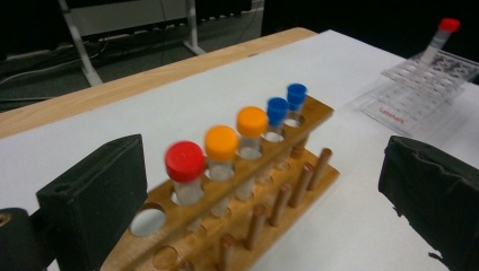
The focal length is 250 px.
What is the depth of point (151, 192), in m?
0.16
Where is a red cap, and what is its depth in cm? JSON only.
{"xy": [183, 157], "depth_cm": 12.7}
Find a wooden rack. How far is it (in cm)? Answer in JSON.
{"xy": [233, 238], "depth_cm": 16.1}
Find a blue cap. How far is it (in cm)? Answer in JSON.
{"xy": [278, 104], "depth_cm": 18.4}
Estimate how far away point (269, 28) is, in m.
1.55
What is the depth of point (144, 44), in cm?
188.6
